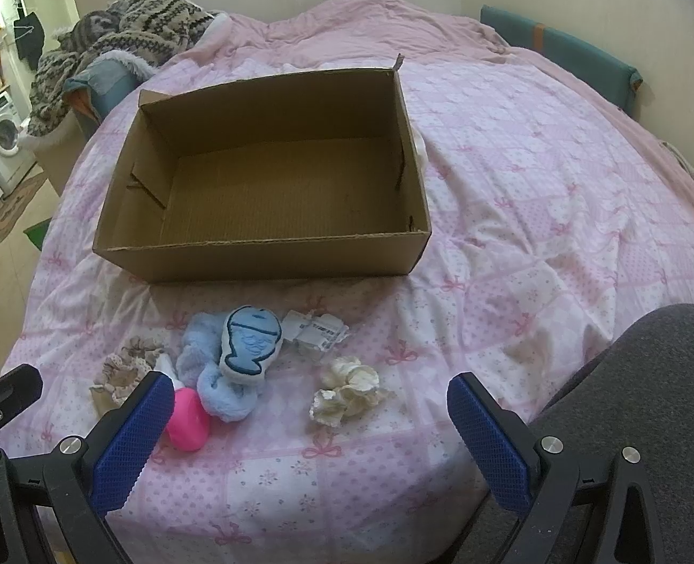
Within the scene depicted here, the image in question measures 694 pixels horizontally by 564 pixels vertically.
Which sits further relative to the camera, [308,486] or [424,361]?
[424,361]

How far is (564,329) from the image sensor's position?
207 millimetres

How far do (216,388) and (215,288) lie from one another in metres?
0.125

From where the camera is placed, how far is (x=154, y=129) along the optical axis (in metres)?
0.304

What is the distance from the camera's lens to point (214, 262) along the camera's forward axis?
0.255m

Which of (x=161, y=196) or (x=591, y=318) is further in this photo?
(x=161, y=196)

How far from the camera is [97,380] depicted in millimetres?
226

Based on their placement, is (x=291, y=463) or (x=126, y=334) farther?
(x=126, y=334)

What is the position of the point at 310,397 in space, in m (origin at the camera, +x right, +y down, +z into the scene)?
(-0.026, 0.084, 0.229)

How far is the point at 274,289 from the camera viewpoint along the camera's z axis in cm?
29.7

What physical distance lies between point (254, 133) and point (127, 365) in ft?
0.937

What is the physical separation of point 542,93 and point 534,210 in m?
0.586

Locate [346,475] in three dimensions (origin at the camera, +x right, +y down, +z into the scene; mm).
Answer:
(2, 119, 178)

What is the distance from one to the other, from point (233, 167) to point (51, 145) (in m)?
0.750

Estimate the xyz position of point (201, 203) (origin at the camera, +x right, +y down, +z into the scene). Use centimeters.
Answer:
(-16.6, -9.2, 34.6)

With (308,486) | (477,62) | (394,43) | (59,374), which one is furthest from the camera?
(394,43)

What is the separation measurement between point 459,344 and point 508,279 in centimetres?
8.6

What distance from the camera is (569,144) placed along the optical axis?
0.488 metres

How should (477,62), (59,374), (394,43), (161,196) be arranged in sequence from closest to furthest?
(59,374)
(161,196)
(477,62)
(394,43)

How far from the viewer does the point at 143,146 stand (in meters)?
0.288

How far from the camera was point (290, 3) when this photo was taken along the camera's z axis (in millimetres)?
1200

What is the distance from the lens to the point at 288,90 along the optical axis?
0.291 meters

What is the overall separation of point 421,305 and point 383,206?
119 mm
